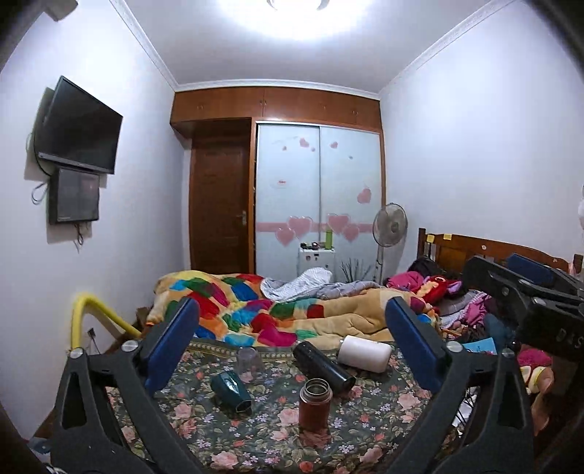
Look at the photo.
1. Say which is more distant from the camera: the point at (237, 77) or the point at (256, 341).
My answer is the point at (237, 77).
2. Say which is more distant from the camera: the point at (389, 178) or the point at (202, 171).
My answer is the point at (202, 171).
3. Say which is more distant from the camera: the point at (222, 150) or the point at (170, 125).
My answer is the point at (222, 150).
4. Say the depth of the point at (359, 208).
2.45 m.
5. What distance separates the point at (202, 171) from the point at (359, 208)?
~2.08 m
